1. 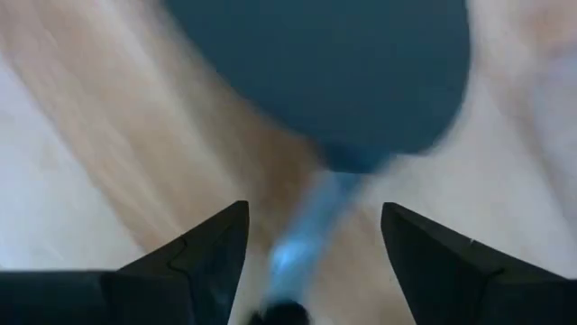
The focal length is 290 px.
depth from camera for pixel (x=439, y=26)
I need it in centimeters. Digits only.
11.3
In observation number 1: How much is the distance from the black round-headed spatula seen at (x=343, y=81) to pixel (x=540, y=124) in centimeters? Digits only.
8.5
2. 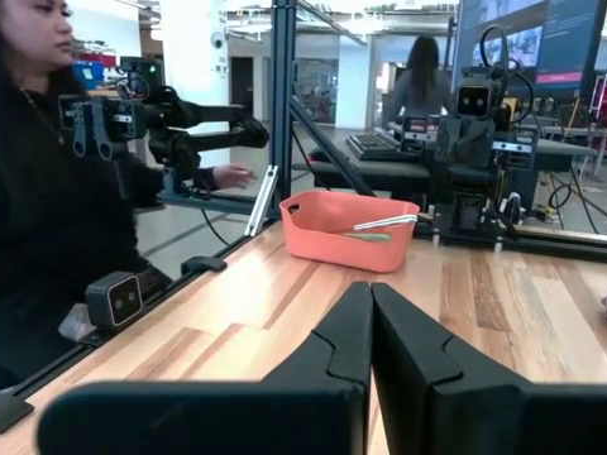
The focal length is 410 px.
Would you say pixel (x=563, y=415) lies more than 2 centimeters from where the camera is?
yes
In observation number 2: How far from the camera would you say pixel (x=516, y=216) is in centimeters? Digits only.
76.8
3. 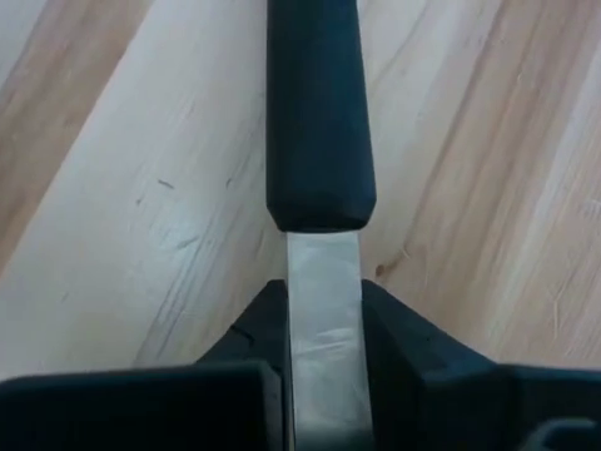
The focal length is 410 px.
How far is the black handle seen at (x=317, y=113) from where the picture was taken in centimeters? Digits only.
9.4
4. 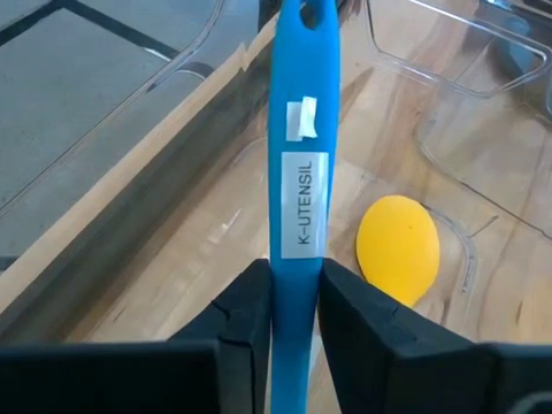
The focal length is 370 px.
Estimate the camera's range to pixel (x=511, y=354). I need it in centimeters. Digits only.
3.7
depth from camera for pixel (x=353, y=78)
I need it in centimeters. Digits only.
26.0
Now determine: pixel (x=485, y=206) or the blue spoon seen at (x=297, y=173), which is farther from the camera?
pixel (x=485, y=206)
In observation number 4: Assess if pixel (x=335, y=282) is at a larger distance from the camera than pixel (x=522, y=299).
no
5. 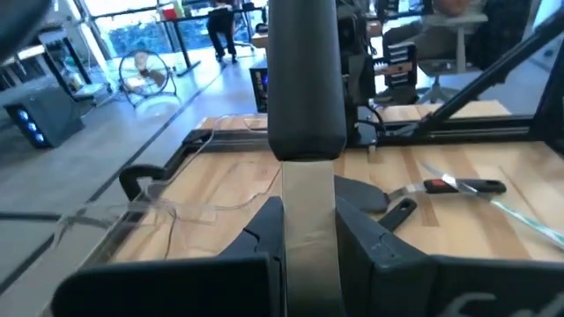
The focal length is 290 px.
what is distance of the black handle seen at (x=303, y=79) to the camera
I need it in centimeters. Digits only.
9.0
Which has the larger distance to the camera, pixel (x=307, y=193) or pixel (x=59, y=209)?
pixel (x=59, y=209)
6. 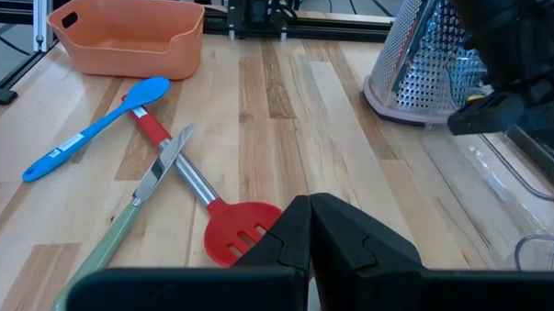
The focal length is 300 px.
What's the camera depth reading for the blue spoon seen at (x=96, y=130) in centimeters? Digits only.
35.6
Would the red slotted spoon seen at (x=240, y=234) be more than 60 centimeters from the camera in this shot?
no
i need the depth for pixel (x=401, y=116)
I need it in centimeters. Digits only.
43.1
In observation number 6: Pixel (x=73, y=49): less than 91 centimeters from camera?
yes
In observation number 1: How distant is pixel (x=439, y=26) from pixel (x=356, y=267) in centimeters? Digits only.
9.9
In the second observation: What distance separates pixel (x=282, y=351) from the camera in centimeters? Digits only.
41.3
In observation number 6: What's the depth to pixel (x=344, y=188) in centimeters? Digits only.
34.3
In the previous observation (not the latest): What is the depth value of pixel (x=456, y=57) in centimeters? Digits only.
195.1
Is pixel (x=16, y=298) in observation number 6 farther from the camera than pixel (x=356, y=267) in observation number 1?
yes
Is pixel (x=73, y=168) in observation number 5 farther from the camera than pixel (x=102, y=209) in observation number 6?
yes
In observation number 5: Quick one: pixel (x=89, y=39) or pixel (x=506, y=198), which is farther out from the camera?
pixel (x=89, y=39)
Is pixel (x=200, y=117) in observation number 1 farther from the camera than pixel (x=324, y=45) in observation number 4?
yes
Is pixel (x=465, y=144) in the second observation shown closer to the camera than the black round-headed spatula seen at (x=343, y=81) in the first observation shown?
no
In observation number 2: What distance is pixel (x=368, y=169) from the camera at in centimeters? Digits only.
106.8
